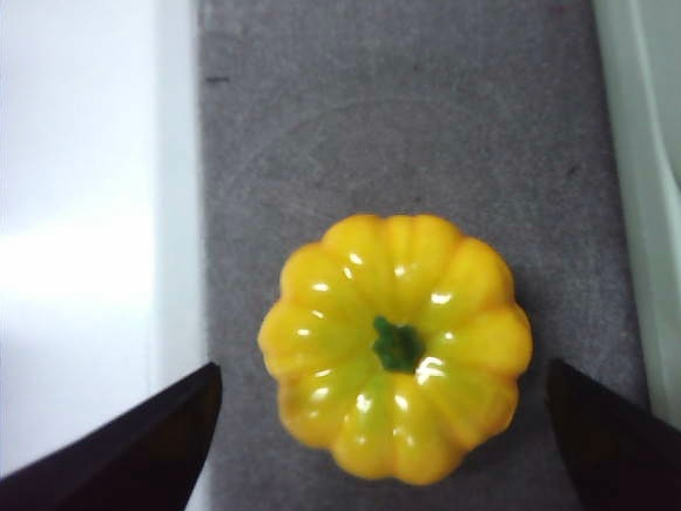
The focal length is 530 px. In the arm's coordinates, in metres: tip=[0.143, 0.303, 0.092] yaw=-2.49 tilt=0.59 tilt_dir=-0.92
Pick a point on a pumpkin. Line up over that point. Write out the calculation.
Pumpkin: at (397, 345)
Spot straight below the gripper: (387, 378)
Error right in the image ~ 0.002 m
Error up in the image ~ 0.008 m
Image right, in the arm's axes = (cos(yaw), sin(yaw)) = (cos(-2.49), sin(-2.49)) = (-0.795, -0.606)
Image up, in the arm's axes = (-sin(yaw), cos(yaw)) = (0.606, -0.795)
Move = error right * image right + error up * image up = 0.002 * (-0.795, -0.606) + 0.008 * (0.606, -0.795) = (0.003, -0.008) m
Goal = tip + move = (0.143, 0.303) + (0.003, -0.008) = (0.146, 0.295) m
Length of the move = sqrt(0.003**2 + (-0.008)**2) = 0.009 m
Lined up already (within 0.02 m)? 0.009 < 0.02, so yes
